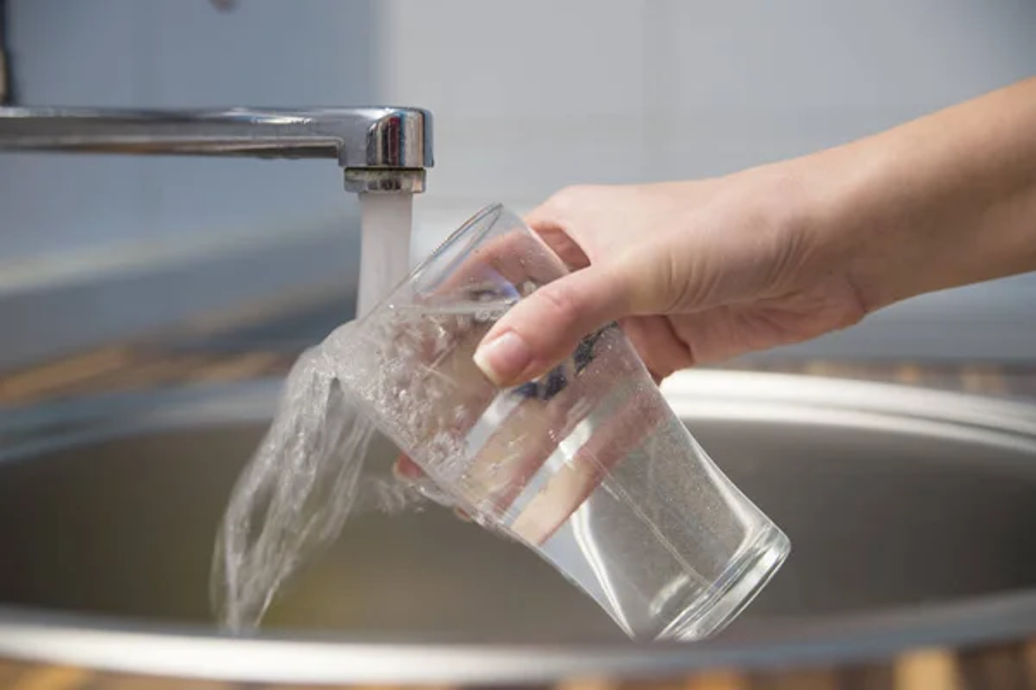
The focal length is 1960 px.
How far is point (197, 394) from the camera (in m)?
0.869
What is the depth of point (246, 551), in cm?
67.9
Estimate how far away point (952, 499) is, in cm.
82.0
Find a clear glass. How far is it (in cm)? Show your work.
Pixel: (560, 444)
Endpoints: (397, 288), (739, 609)
Size in pixels = √((739 - 397)² + (609 - 288)²) = 469 px
True size ≈ 14.5 cm
Depth = focal length · true size / size in pixels = 1960 · 14.5 / 469 = 60.6 cm
